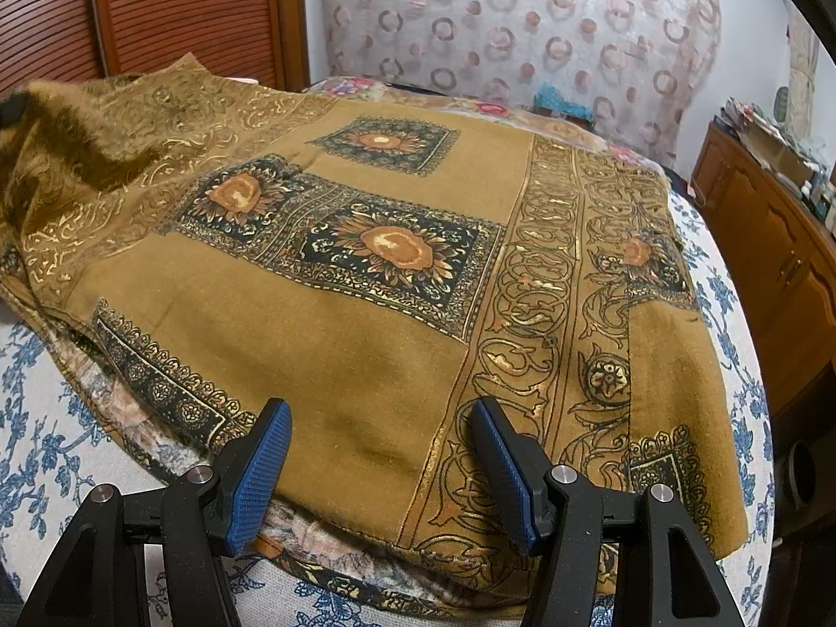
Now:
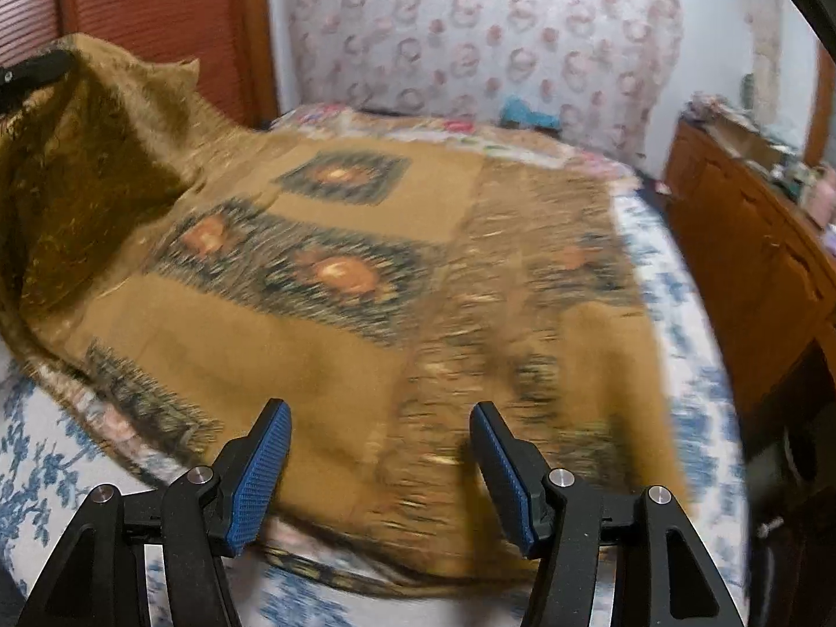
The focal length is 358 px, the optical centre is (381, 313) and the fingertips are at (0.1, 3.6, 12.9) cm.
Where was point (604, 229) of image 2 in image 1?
[662, 226]
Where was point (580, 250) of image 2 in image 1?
[642, 245]
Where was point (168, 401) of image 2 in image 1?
[189, 386]
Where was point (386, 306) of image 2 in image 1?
[444, 287]
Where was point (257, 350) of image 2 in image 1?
[297, 329]
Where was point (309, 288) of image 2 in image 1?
[357, 261]
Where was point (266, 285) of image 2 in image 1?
[307, 254]
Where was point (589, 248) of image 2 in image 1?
[650, 243]
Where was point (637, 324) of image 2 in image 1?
[700, 330]
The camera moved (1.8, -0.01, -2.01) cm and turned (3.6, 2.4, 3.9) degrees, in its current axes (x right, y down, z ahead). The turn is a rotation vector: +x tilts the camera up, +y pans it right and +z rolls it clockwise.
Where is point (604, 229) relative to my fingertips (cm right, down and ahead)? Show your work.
In image 1: (662, 226)
Lens distortion: too large to triangulate
Depth ≈ 20.2 cm
Right of the camera ≈ 15.0 cm
Down from the camera ≈ -5.6 cm
From the fingertips = (right, down, depth) - fingertips = (15.0, -5.6, 20.2) - (0.1, 3.6, 12.9) = (14.9, -9.2, 7.3) cm
Between the fingers? no
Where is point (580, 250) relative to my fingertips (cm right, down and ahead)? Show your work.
In image 1: (642, 245)
Lens distortion: too large to triangulate
Depth ≈ 19.0 cm
Right of the camera ≈ 12.1 cm
Down from the camera ≈ -3.8 cm
From the fingertips = (right, down, depth) - fingertips = (12.1, -3.8, 19.0) - (0.1, 3.6, 12.9) = (12.0, -7.4, 6.1) cm
Between the fingers? no
